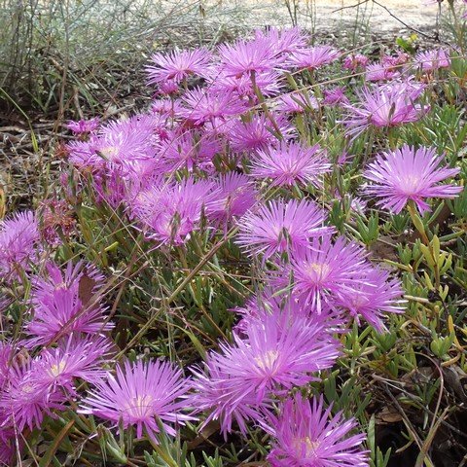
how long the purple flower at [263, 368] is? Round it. 0.06 m
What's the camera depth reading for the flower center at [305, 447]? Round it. 0.44 m
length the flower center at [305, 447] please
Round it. 0.01 m
